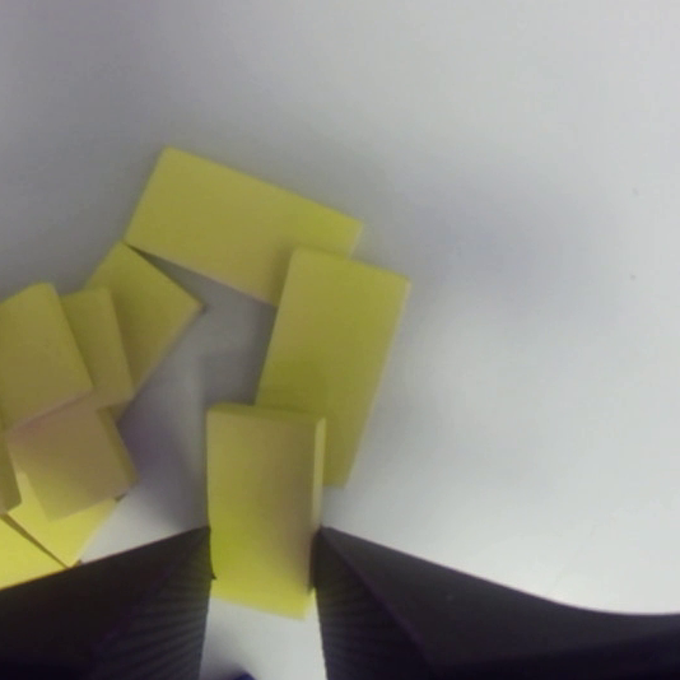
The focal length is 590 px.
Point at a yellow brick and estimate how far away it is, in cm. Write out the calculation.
Position in the image: (217, 222)
Endpoints: (222, 281), (263, 183)
Apparent size = √((263 − 222)² + (281 − 183)²) = 106 px
Actual size ≈ 2.1 cm
Distance = focal length × actual size ÷ apparent size = 590 × 2.1 ÷ 106 = 11.7 cm
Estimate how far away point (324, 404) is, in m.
0.106
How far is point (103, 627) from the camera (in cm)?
6.2
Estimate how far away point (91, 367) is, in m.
0.105
